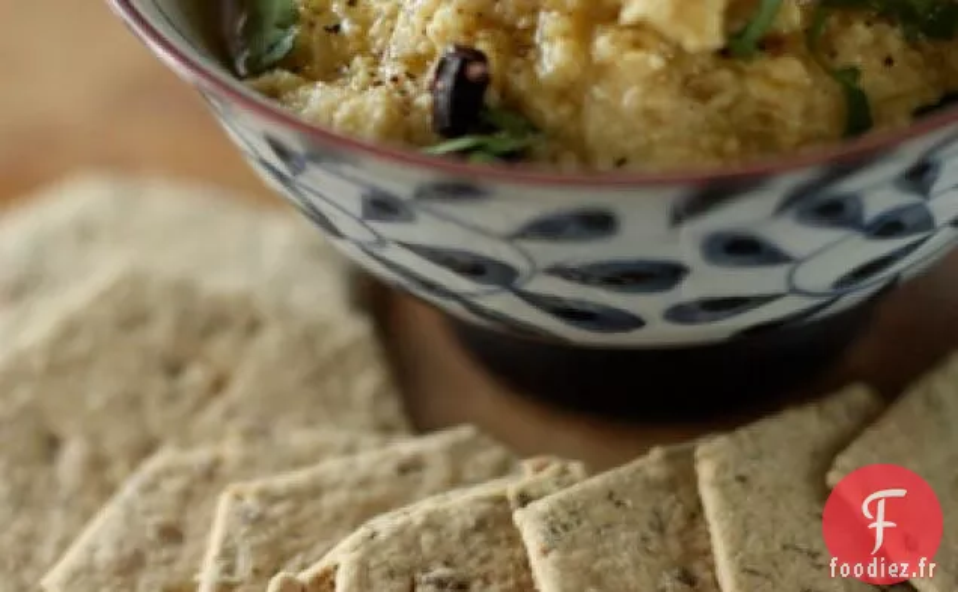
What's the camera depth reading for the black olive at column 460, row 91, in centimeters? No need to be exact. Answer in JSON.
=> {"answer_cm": 31}
